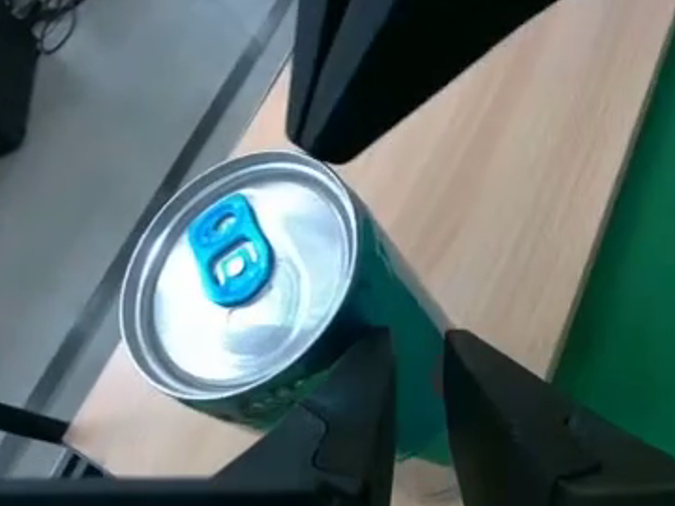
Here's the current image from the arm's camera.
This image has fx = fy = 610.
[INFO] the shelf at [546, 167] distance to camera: 25.2 centimeters
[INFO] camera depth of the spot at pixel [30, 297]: 174.8 centimeters
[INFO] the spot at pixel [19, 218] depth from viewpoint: 194.5 centimeters
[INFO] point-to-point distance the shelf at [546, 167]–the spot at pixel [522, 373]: 18.7 centimeters
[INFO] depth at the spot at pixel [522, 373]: 8.3 centimeters
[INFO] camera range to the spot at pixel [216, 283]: 11.2 centimeters
